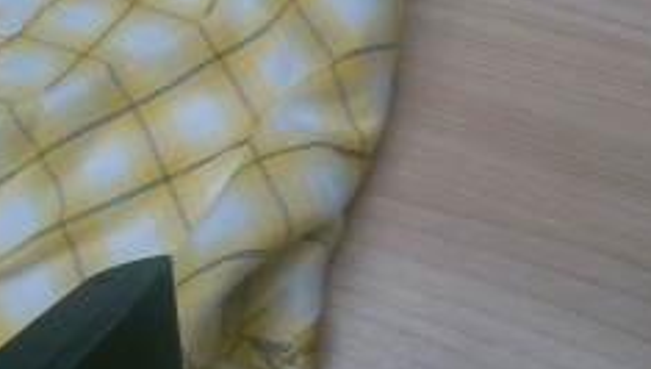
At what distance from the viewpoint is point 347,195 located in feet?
0.502

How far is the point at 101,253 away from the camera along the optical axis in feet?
0.558

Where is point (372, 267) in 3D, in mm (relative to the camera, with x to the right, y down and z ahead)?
(12, 21, 152)

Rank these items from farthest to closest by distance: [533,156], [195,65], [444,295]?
[195,65] → [533,156] → [444,295]

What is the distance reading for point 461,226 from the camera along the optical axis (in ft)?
0.507

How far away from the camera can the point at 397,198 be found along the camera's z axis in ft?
0.537

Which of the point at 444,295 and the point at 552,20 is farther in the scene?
the point at 552,20

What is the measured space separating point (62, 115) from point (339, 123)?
0.271 ft

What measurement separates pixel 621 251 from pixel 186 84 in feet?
0.431

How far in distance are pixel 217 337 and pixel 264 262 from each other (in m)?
0.021

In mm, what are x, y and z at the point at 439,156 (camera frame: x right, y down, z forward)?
(32, -8, 170)

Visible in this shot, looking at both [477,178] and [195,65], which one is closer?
[477,178]

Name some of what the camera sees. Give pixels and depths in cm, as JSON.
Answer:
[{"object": "shirt", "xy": [81, 117], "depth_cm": 18.6}]

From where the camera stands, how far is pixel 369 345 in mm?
139

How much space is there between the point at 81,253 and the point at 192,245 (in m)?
0.051

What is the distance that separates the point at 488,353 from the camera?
13.3cm

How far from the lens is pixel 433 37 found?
7.90 inches

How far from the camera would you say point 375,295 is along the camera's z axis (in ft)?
0.483
